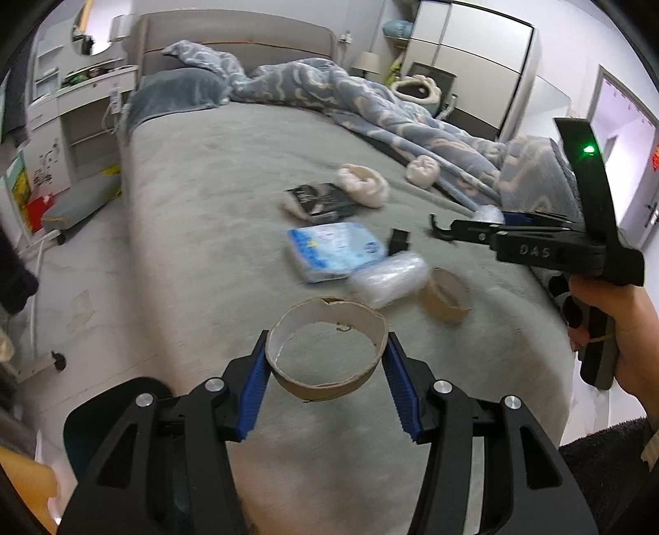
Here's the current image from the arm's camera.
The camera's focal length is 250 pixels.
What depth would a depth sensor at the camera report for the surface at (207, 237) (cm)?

22 cm.

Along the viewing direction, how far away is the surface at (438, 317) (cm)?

20 cm.

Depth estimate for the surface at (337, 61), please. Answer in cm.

156 cm.

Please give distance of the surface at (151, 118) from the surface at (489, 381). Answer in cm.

101 cm.

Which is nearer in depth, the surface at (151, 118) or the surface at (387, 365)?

The surface at (387, 365).

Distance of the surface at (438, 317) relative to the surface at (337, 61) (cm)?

225 cm.

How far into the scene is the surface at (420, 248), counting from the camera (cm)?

27 cm.

